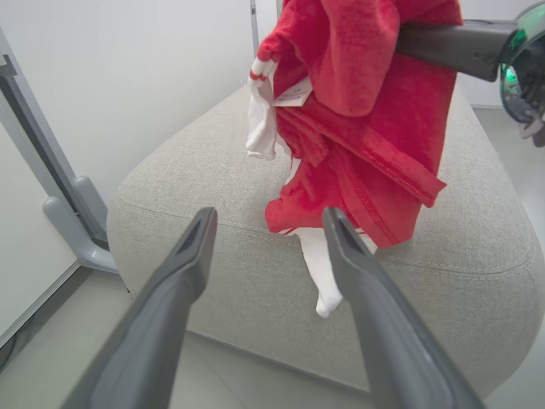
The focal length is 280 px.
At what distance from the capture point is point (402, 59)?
159 millimetres

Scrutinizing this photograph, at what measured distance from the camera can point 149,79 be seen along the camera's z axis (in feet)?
2.508

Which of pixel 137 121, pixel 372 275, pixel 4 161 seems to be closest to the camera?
pixel 372 275

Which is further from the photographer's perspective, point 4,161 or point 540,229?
point 540,229

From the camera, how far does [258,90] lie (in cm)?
15.7

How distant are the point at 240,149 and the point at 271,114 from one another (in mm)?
237

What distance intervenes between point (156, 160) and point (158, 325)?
403mm

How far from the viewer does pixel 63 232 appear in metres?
0.608

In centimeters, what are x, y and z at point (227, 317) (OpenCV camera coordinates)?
(-5.9, 15.0, 37.3)

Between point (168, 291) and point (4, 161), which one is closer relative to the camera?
point (168, 291)

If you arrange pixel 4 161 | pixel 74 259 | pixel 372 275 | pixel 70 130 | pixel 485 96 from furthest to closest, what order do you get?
1. pixel 485 96
2. pixel 74 259
3. pixel 70 130
4. pixel 4 161
5. pixel 372 275

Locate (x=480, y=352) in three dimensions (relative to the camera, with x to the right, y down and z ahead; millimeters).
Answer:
(196, 140, 254)

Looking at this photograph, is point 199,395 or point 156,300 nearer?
point 156,300

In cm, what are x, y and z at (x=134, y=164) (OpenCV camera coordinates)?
(-38.1, -11.2, 77.2)

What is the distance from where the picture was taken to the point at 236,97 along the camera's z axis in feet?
2.012

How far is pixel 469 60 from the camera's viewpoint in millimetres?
136

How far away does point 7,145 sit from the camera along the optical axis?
481 mm

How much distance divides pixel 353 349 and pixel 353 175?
21.9 cm

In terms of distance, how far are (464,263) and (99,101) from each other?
75.6 centimetres

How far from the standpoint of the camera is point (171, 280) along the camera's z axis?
0.076 m

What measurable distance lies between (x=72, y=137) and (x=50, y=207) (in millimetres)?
156

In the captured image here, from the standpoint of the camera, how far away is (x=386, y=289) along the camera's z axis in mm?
66

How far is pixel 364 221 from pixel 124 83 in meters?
0.732
